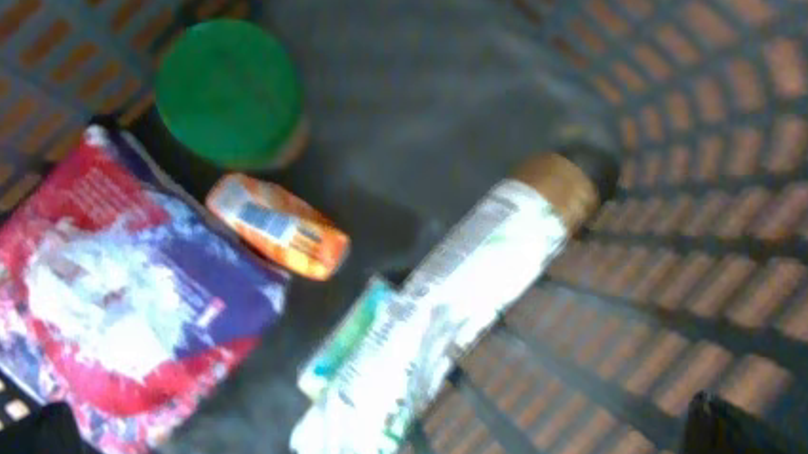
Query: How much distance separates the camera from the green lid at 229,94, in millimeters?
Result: 294 millimeters
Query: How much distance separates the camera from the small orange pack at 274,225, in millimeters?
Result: 313 millimeters
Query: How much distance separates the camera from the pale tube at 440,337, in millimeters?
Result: 319 millimeters
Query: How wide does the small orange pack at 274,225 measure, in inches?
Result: 1.4 inches
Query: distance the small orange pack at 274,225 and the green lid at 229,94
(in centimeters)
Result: 6.8 centimeters
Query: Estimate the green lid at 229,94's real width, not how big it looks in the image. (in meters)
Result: 0.071 meters
